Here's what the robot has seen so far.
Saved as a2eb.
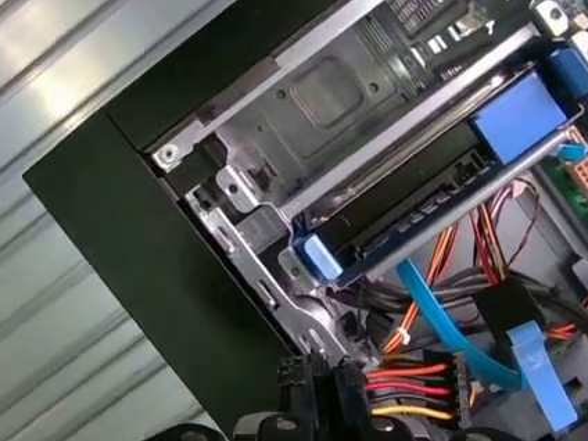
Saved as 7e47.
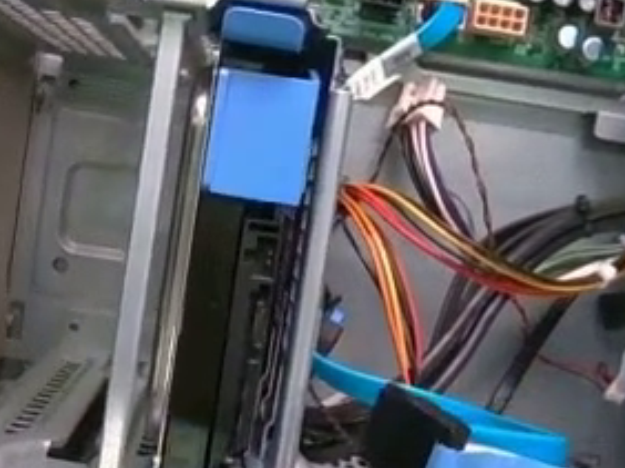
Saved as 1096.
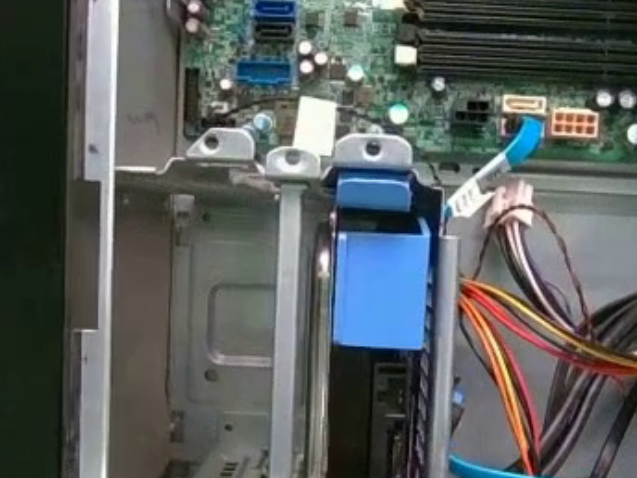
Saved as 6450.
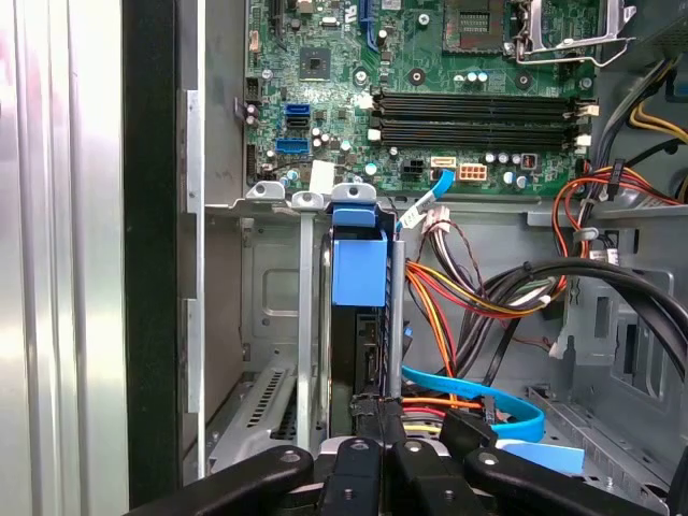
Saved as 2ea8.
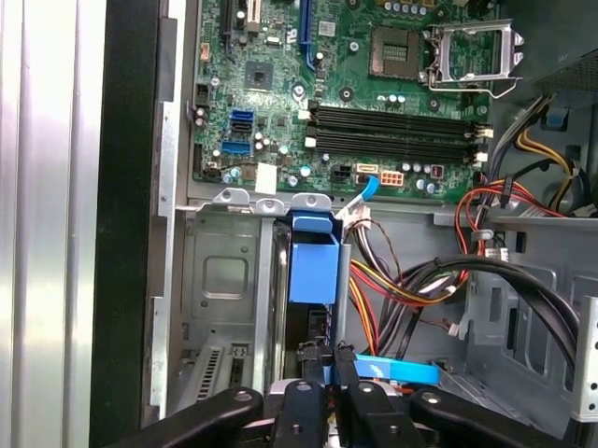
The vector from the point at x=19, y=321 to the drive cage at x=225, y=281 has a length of seventeen centimetres.
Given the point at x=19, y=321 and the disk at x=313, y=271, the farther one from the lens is the point at x=19, y=321.
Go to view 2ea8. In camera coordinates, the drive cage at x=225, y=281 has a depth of thirty-one centimetres.
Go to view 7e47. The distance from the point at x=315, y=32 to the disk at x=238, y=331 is seven centimetres.
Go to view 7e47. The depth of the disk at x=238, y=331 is nineteen centimetres.
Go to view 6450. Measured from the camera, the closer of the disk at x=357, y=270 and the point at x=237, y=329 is the disk at x=357, y=270.
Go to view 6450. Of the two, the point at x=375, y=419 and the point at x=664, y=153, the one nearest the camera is the point at x=375, y=419.
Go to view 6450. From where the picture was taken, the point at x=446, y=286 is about twenty-five centimetres away.
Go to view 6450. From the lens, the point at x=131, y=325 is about fifteen centimetres away.
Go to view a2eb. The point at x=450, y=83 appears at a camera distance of nineteen centimetres.
